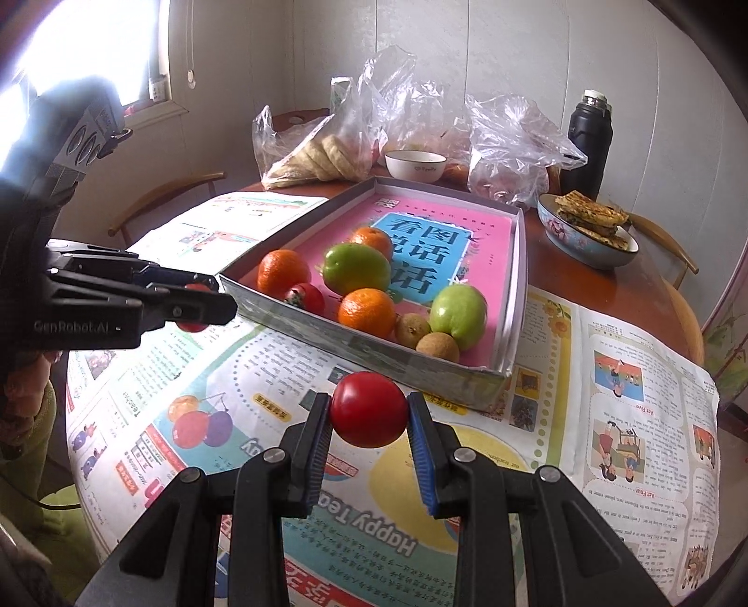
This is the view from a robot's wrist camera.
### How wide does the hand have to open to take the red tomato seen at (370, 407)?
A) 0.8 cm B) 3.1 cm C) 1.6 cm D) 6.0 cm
B

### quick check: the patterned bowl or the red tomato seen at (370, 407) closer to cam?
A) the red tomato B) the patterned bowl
A

